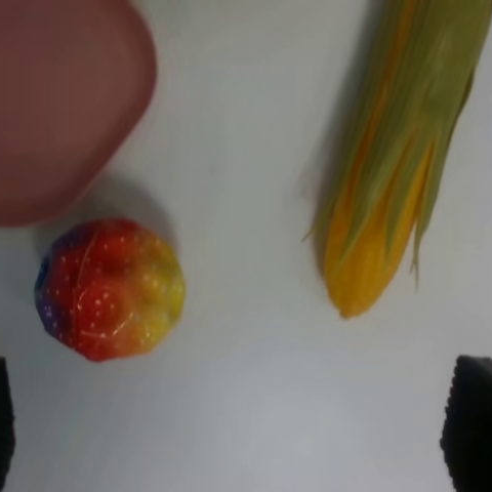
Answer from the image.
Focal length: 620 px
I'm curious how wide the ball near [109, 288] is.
2.5 inches wide.
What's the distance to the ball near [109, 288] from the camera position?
Approximately 10.0 inches.
